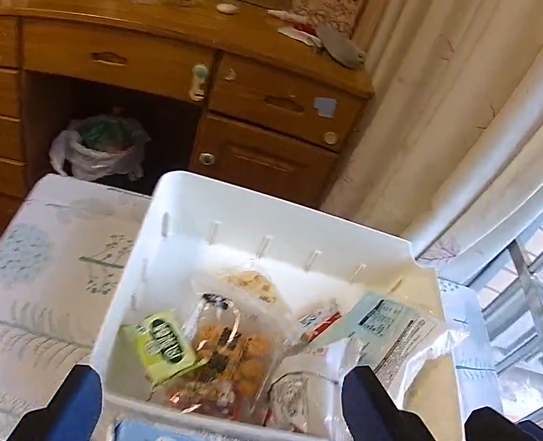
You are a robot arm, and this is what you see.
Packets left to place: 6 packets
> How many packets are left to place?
6 packets
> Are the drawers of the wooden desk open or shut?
They are shut.
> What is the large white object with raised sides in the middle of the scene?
It is a plastic storage bin holding several packets.
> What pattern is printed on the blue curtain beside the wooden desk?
The curtain beside the wooden desk is cream-coloured rather than blue.
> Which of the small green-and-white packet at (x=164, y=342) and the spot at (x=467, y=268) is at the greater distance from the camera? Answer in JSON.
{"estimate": "spot at (x=467, y=268)"}
